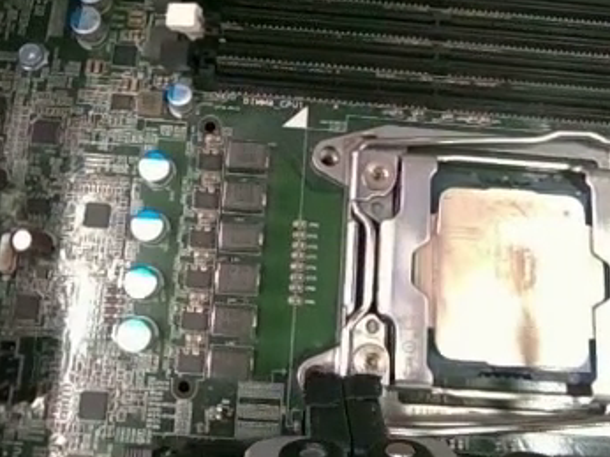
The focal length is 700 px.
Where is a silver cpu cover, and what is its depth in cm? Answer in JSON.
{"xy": [505, 295], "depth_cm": 17.3}
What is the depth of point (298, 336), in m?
0.17
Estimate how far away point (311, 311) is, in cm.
17.6
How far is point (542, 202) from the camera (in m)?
0.18
